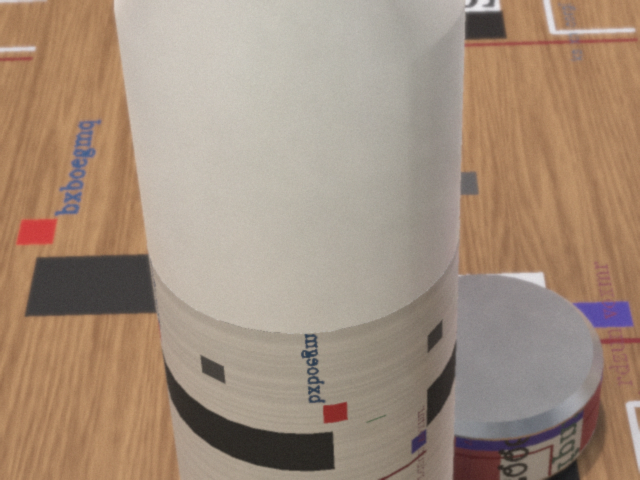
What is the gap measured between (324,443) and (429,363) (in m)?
0.04

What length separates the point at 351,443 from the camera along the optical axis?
44.1 centimetres

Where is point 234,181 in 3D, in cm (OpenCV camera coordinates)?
(-2.1, -1.4, 38.1)

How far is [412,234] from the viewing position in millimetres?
404

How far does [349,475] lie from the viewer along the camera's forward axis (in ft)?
1.48

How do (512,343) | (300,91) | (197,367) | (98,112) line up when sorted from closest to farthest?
(300,91)
(197,367)
(512,343)
(98,112)

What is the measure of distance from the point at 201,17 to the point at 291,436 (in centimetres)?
13.1

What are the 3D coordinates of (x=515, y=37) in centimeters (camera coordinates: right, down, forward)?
(9.8, -10.1, 79.0)

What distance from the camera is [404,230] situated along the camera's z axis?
400 mm

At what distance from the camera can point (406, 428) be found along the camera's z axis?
0.45 meters

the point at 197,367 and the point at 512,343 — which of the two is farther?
the point at 512,343

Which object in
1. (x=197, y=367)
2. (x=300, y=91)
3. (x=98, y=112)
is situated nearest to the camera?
(x=300, y=91)

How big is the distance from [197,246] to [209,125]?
42mm

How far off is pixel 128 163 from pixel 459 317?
0.673 ft

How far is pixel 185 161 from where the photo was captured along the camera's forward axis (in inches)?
15.17

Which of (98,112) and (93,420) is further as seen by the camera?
(98,112)

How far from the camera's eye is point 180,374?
448mm

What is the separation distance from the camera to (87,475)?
0.58m

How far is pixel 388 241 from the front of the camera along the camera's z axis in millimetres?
399

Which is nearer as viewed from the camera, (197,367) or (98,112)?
(197,367)

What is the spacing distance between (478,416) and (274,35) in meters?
0.23

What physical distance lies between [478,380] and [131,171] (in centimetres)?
22.7

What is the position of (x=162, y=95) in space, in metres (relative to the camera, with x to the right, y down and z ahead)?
(-0.038, -0.035, 0.377)
